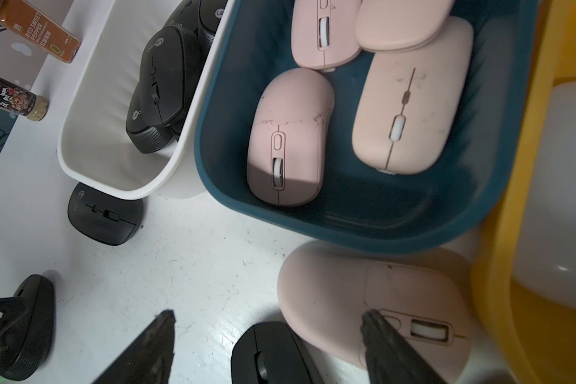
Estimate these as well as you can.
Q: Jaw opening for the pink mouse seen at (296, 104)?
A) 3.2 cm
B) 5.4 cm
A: B)
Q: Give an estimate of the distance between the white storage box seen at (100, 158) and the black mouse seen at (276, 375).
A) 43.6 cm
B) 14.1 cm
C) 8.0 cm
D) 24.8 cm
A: D)
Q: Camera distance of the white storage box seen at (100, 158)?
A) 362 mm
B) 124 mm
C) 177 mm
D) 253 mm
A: D)
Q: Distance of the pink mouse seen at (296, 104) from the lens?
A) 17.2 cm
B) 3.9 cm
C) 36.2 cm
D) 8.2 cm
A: A)
